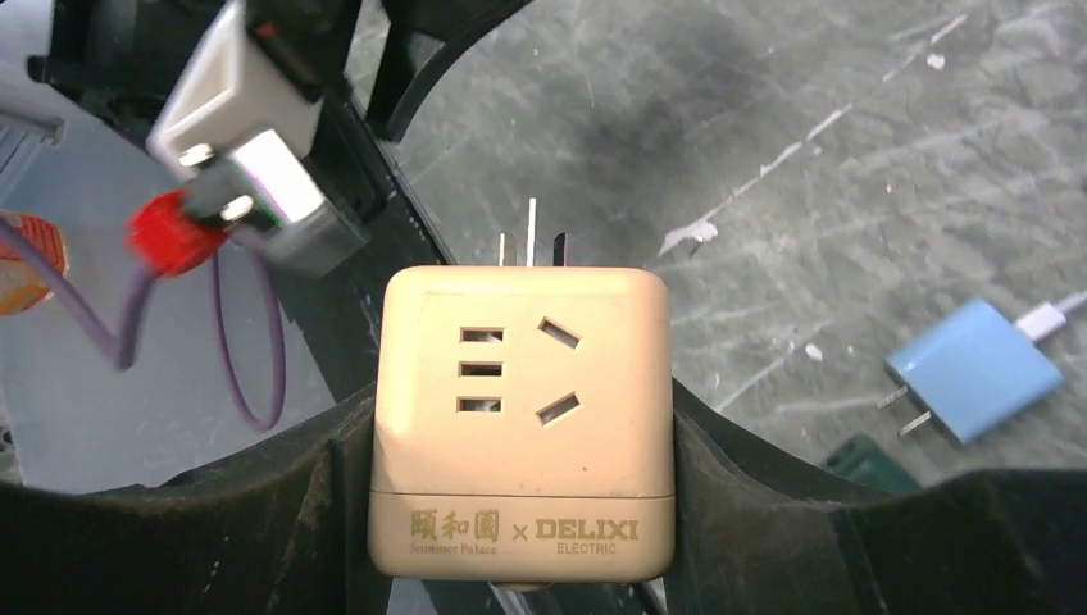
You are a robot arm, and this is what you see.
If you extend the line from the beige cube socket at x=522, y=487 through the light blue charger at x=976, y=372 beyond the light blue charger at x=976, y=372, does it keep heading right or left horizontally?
Right

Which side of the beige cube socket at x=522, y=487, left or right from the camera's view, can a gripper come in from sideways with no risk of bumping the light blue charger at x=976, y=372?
Left

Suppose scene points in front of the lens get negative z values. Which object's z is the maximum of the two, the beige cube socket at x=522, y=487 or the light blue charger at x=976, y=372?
The beige cube socket

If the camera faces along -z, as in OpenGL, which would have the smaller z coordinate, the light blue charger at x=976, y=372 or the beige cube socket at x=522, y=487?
The light blue charger

